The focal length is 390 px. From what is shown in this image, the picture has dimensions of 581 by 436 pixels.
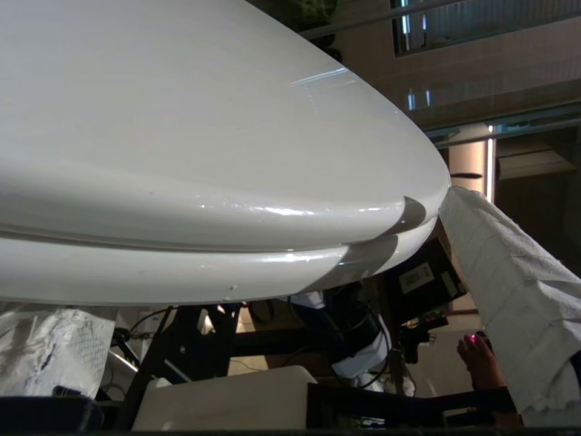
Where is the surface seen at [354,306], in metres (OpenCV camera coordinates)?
(0.111, 0.156, 0.704)

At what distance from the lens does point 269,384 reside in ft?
1.460

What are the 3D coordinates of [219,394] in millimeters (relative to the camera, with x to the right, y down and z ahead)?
(-88, 218, 476)

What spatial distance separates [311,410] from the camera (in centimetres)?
39.1

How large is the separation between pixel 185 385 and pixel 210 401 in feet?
0.169

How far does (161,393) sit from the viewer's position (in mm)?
515

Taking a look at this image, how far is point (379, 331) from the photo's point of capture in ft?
2.411

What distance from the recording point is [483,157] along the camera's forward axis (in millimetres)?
1603

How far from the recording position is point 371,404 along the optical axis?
405 millimetres

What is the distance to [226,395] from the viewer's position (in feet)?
1.543

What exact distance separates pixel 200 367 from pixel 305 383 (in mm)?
255

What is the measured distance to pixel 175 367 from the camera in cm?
56.5

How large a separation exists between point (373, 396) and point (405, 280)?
2.655 feet

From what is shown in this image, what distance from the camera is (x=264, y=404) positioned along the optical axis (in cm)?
43.2

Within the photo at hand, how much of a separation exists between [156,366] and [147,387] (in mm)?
36

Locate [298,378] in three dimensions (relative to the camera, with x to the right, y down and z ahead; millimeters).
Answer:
(8, 173, 423)
